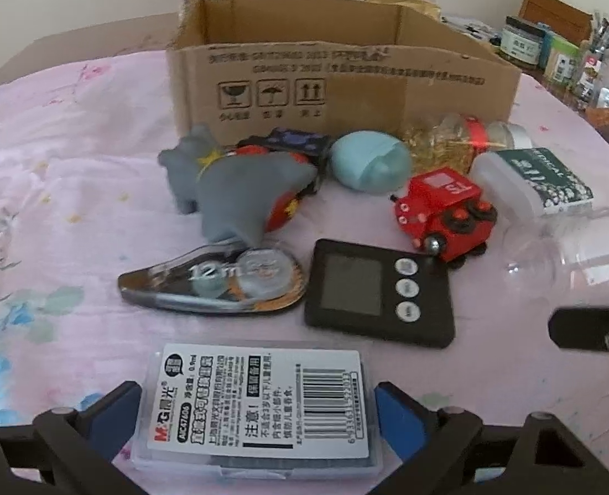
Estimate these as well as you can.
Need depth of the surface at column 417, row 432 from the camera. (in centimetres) around 10.8 centimetres
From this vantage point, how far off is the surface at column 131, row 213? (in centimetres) around 22.4 centimetres
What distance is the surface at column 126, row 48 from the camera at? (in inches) around 18.7 inches
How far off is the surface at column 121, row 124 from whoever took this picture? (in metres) around 0.297 metres
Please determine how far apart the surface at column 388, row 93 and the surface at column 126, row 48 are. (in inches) around 15.7 inches
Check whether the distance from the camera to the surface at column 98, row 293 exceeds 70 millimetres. yes
